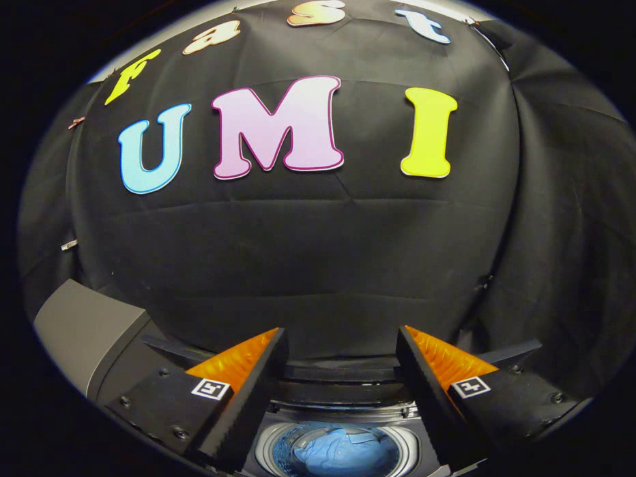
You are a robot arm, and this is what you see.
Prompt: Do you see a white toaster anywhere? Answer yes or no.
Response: no

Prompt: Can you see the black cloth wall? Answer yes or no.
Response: yes

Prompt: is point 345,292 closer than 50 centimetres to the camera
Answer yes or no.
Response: no

